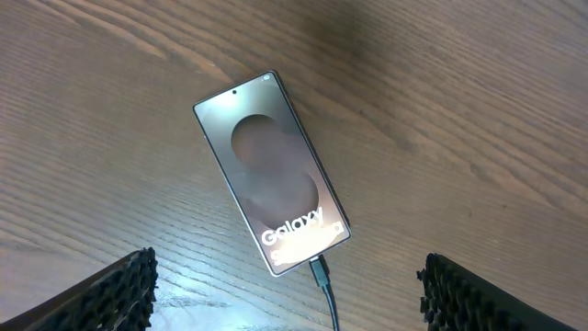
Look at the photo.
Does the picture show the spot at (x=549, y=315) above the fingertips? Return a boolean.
False
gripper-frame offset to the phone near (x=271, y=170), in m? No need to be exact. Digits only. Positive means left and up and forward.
0.02, -0.05, 0.16
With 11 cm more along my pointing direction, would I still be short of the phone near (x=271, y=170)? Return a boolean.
True
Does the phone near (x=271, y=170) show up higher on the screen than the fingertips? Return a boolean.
True
